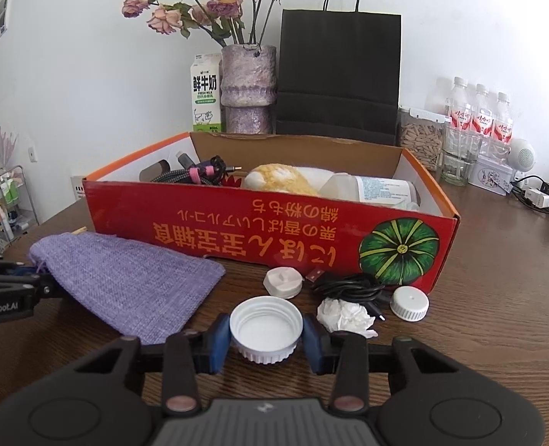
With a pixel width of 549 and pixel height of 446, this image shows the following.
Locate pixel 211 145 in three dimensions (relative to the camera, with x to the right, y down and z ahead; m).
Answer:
(-0.096, -0.122, 0.425)

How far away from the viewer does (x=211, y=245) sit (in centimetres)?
22.5

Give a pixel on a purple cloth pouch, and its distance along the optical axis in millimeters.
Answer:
(127, 277), 190 millimeters

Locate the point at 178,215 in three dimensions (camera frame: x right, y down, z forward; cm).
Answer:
(-7.5, -0.7, 21.8)

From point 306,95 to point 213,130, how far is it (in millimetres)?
249

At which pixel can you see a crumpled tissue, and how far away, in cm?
(344,316), 16.1 cm

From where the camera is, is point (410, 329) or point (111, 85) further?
point (111, 85)

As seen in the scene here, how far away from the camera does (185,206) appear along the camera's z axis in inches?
8.29

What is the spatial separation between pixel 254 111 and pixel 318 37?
22.5 cm

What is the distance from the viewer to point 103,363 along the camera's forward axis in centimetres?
6.8

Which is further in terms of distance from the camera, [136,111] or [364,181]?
[136,111]

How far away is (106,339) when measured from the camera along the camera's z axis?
0.157 metres

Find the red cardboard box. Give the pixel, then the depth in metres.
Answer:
[227, 220], 0.209 metres

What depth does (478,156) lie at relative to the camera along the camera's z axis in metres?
0.473

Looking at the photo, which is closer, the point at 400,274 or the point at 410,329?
the point at 410,329

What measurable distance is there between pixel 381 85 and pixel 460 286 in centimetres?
43.3

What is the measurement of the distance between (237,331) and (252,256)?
91 millimetres

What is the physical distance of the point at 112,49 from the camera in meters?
0.719

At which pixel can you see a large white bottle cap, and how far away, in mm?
(266, 327), 140 mm

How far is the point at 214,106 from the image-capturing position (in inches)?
25.27

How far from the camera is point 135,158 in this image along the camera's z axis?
307 mm
